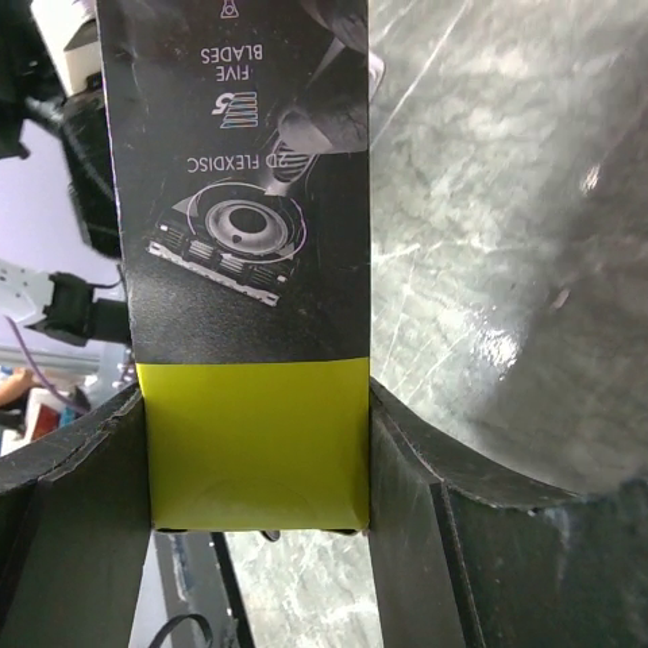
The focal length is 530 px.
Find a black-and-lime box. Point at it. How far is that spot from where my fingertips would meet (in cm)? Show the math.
Where the fingertips would meet: at (259, 387), depth ≈ 14.9 cm
Black-and-lime box: at (236, 97), depth ≈ 10.7 cm
Forward = object depth − fingertip depth = 10.7 − 14.9 = -4.2 cm
Right of the fingertips ≈ -0.3 cm
Down from the fingertips ≈ -6.4 cm
Total distance = √(forward² + right² + down²) = √((-4.2)² + (-0.3)² + (-6.4)²) = 7.7 cm
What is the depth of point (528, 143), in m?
0.207
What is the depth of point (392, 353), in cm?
26.1
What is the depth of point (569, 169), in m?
0.189
